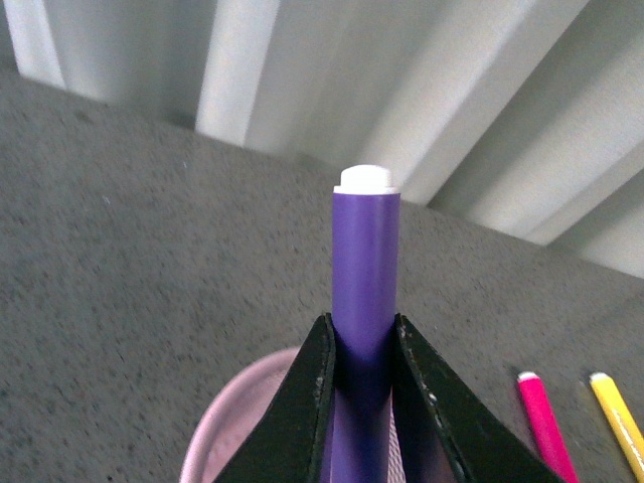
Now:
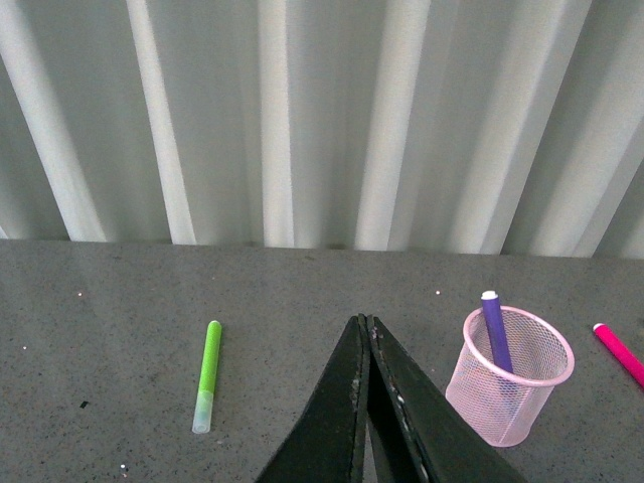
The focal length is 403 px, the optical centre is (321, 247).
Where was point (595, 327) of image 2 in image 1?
[522, 377]
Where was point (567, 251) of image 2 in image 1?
[519, 229]
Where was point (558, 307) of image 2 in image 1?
[480, 322]
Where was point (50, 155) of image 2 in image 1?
out of view
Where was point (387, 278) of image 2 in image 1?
[217, 196]
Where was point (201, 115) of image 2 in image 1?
out of view
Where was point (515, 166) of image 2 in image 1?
[506, 58]
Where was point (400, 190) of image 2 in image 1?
[285, 36]
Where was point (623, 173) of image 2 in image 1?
out of view
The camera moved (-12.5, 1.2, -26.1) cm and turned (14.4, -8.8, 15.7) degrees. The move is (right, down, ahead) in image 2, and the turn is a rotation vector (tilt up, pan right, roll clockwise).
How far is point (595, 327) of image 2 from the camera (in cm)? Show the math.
Match in image 1: (522, 377)
Lens distortion: small
Corrected for the turn = (522, 377) rotated by (-14.4, 8.8, -15.7) degrees = (686, 436)
Disparity in y = 436 - 327 = 109 px
Pixels from centre = 436 - 247 = 189 px
Depth = (focal length * move down - pixels from centre * move ahead) / disparity = (403 * 1.2 - 189 * (-26.1)) / 109 = (483.6 - (-4932.9)) / 109 = 5416.5 / 109 = 49.7 cm
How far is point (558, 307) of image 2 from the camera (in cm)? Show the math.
Match in image 1: (480, 322)
Lens distortion: small
Corrected for the turn = (480, 322) rotated by (-14.4, 8.8, -15.7) degrees = (604, 380)
Disparity in y = 380 - 307 = 73 px
Pixels from centre = 380 - 247 = 133 px
Depth = (focal length * move down - pixels from centre * move ahead) / disparity = (403 * 1.2 - 133 * (-26.1)) / 73 = (483.6 - (-3471.3)) / 73 = 3954.9 / 73 = 54.2 cm
